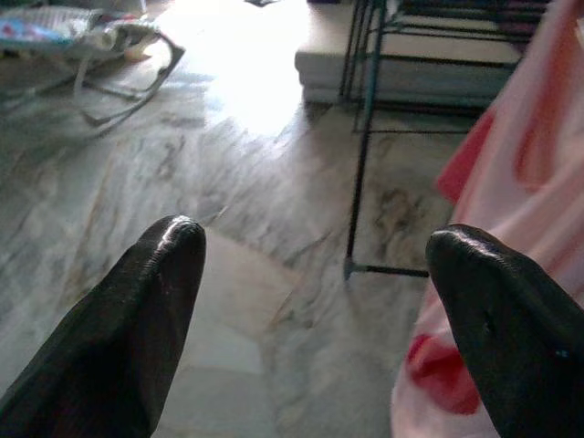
1. Give me the range from the camera to pixel 405,245. (Unit: inches) A rough figure will do.
That's 38 inches.
2. For pixel 222,262 and pixel 516,378, whose distance to the camera is larger?
The more distant is pixel 222,262.
3. From this vantage point, how far off is pixel 123,274? (Unit: inches) A rough figure will do.
I'd estimate 3 inches.
4. Quick one: how much further out is pixel 297,110 than pixel 198,412? (Unit: inches) A rough figure will do.
Around 28 inches deeper.
5. In three-dimensional space, how far apart are pixel 198,412 and pixel 222,262? (Unit: inches) A rough figure will do.
Best guess: 14 inches.
6. Depth estimate for pixel 160,187, please. (Unit: inches) A rough figure will do.
43 inches or so.
7. how far apart pixel 297,110 and pixel 516,378
(Unit: inches) A rough figure will do.
Estimated: 56 inches.
8. Judging from the image, how far is pixel 123,274 from pixel 160,187? (Unit: inches) A rough figure will do.
About 43 inches, straight-line.
